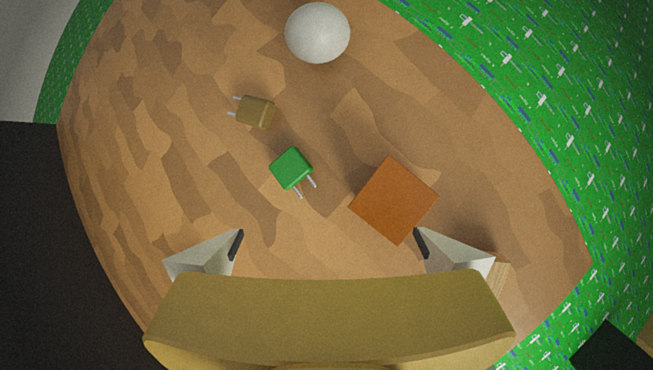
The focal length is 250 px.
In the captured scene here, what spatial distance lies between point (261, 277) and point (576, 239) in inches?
16.46

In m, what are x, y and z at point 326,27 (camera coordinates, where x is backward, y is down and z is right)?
(-0.190, -0.141, 0.000)

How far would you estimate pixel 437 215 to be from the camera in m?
0.238

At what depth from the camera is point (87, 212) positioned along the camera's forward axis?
389 mm

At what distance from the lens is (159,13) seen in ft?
1.009

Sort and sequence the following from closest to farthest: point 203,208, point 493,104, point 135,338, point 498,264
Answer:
point 498,264, point 493,104, point 203,208, point 135,338

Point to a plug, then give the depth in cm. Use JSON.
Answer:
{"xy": [292, 169], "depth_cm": 24.9}

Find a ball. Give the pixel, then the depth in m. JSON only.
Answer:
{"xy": [317, 32], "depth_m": 0.191}

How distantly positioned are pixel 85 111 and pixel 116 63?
0.568 feet

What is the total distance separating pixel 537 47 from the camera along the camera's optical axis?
0.651m

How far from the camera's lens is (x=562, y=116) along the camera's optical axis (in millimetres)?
654

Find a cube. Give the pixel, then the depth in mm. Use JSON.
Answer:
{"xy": [393, 200], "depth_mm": 193}

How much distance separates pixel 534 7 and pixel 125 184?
157.9cm

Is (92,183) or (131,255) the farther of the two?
(92,183)

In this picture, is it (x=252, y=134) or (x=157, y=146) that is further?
(x=157, y=146)

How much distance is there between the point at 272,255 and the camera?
28.0cm

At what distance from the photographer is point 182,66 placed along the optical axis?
0.295 m

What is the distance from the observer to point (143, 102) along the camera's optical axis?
12.52 inches

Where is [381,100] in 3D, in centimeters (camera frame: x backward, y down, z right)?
(-24.2, -8.8, 5.7)

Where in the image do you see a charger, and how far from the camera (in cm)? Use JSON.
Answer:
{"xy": [254, 112], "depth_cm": 24.8}

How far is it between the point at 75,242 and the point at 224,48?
56.5cm
